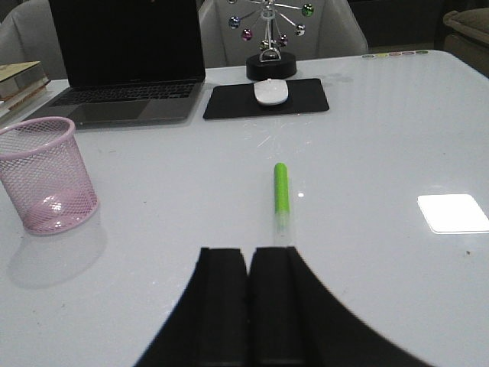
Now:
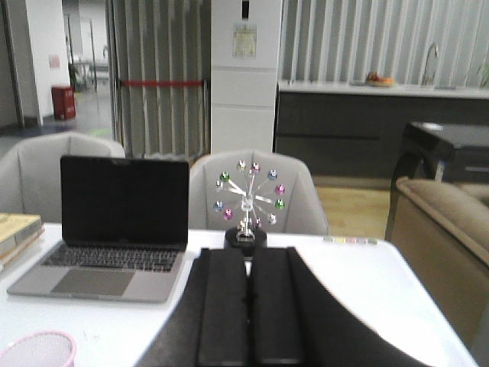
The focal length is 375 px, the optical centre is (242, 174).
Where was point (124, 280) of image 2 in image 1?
[138, 107]
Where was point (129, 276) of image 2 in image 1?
[143, 104]
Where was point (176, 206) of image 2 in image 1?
[186, 30]
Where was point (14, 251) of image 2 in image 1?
[18, 96]
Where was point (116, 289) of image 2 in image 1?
[130, 114]
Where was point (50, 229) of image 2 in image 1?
[57, 82]
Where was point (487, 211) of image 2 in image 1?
out of view
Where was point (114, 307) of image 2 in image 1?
[129, 129]
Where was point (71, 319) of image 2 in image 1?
[85, 142]
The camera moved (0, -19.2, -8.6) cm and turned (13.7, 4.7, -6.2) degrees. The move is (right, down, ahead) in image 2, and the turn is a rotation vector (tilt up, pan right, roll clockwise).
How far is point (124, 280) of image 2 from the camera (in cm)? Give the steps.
In image 1: (138, 107)
Lens distortion: small
With the camera's turn undone = (138, 107) rotated by (-13.7, -4.7, 6.2) degrees = (109, 184)
Disparity in y = 184 - 280 = -96 px
Pixels from centre = 184 - 174 = 10 px
Depth = (focal length · move down - pixels from centre · move ahead) / disparity = (375 · (-19.2) - 10 · (-8.6)) / (-96) = (-7200 - (-86)) / (-96) = -7114 / (-96) = 74.1 cm
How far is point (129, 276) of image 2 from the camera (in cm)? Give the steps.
In image 1: (143, 104)
Lens distortion: small
With the camera's turn undone = (143, 104) rotated by (-13.7, -4.7, 6.2) degrees = (115, 182)
Disparity in y = 182 - 276 = -94 px
Pixels from centre = 182 - 174 = 8 px
Depth = (focal length · move down - pixels from centre · move ahead) / disparity = (375 · (-19.2) - 8 · (-8.6)) / (-94) = (-7200 - (-68.8)) / (-94) = -7131.2 / (-94) = 75.9 cm
